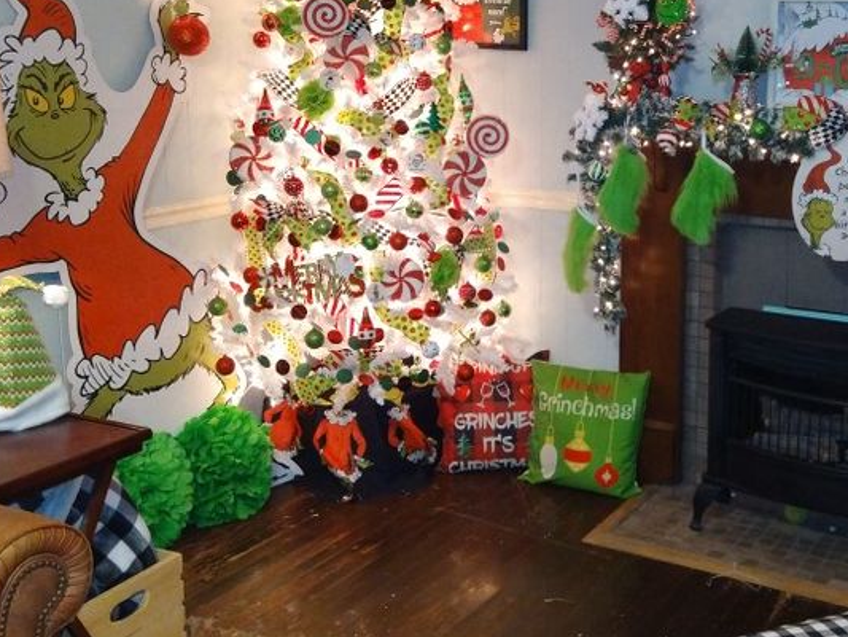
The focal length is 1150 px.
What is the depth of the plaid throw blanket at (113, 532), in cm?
274.0
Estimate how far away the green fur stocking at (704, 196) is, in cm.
369.1
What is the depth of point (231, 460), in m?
3.732
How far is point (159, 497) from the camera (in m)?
3.482
